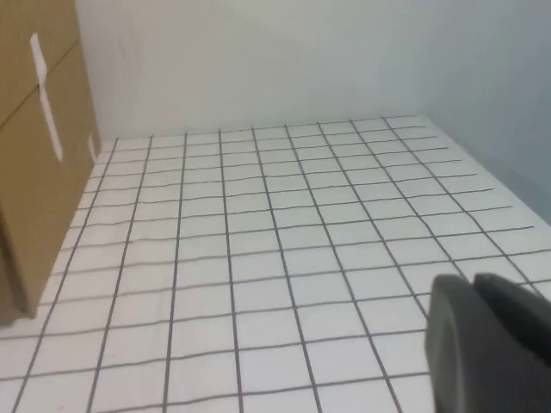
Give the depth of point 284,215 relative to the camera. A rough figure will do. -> 50 cm.
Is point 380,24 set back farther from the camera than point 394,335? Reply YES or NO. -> YES.
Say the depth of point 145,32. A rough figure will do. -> 64 cm.
